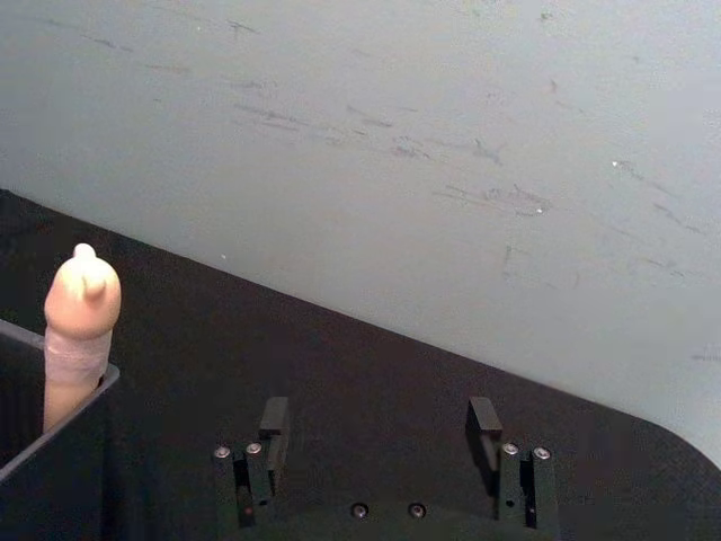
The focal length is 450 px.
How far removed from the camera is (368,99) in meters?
0.354

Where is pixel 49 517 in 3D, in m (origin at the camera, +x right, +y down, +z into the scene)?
(-0.090, 0.072, 0.128)

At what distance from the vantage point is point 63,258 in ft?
1.261

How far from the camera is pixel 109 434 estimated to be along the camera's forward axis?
0.845ft

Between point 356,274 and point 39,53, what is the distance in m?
0.349

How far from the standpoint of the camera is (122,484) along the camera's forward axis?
0.236m

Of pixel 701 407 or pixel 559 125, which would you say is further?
pixel 701 407

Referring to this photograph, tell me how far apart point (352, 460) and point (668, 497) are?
0.814 ft

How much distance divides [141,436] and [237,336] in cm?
11.1

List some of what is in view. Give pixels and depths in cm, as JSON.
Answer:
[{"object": "handle", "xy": [78, 327], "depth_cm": 11.4}]

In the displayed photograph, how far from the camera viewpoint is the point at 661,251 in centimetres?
35.3

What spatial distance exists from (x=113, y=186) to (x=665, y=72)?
1.566ft

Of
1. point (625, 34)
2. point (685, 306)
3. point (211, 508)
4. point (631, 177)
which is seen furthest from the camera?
point (685, 306)

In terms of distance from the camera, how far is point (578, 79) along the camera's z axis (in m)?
0.316

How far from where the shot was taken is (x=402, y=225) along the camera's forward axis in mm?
390

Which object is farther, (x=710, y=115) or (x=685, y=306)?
(x=685, y=306)

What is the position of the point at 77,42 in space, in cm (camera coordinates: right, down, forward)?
(-24.7, -20.1, 38.6)

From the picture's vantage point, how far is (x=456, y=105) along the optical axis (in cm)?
34.1
